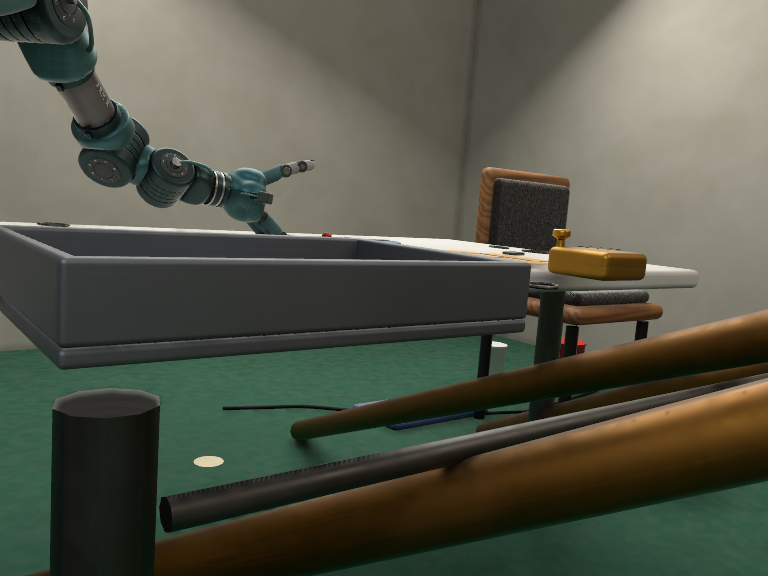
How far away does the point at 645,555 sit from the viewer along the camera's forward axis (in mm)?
1716

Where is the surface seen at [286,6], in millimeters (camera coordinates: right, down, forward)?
(-554, -1600, 3886)

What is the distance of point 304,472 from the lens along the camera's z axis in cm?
49.6

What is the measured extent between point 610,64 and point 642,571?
10.155 feet

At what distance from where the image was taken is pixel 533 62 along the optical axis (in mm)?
4371

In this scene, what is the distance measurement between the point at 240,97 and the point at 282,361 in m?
1.496

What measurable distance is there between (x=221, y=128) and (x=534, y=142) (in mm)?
1957

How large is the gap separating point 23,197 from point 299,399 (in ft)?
5.429

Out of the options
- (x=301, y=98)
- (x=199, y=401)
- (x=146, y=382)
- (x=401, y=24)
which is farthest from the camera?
(x=401, y=24)

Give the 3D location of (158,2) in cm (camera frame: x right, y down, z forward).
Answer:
(-114.0, -144.4, 345.7)

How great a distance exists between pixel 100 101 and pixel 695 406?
843 mm

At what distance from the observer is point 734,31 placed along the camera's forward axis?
337.6cm

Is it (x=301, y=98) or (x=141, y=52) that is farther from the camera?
(x=301, y=98)

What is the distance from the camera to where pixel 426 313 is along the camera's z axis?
1.720ft

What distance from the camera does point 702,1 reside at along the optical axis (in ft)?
11.484

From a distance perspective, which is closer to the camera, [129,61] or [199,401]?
[199,401]

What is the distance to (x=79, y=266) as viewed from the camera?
366mm

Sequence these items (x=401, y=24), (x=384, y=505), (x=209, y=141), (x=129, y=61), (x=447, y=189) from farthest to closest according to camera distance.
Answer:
1. (x=447, y=189)
2. (x=401, y=24)
3. (x=209, y=141)
4. (x=129, y=61)
5. (x=384, y=505)

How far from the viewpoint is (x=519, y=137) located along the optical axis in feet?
14.671

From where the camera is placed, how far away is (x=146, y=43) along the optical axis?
11.318 feet

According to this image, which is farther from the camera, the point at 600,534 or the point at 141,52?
the point at 141,52

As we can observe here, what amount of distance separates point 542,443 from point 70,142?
130.34 inches

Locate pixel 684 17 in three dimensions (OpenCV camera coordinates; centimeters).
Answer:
(157.2, -141.5, 357.7)
